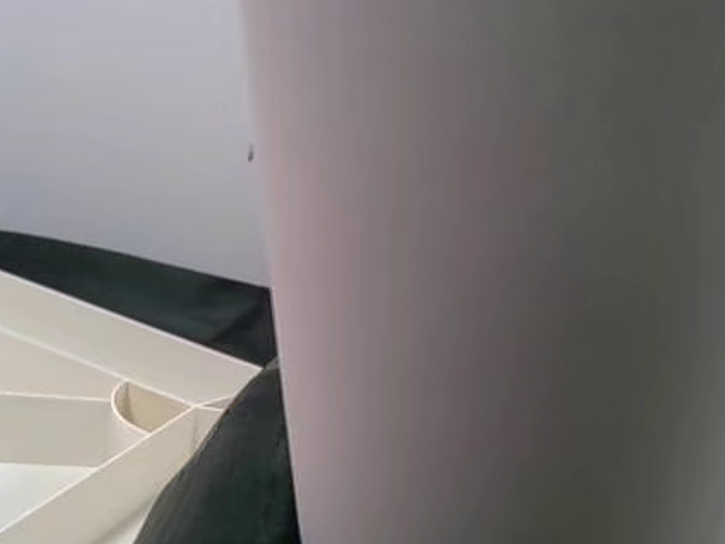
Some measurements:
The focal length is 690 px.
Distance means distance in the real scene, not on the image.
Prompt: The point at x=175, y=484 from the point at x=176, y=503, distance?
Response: That's roughly 0.4 centimeters.

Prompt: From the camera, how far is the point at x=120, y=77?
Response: 50.7 centimeters, roughly.

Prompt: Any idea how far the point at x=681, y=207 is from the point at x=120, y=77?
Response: Looks like 51.7 centimeters.

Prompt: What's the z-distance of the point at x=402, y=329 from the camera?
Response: I'd estimate 5.4 centimeters.

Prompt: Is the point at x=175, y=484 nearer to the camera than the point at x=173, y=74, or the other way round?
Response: The point at x=175, y=484 is the nearer one.

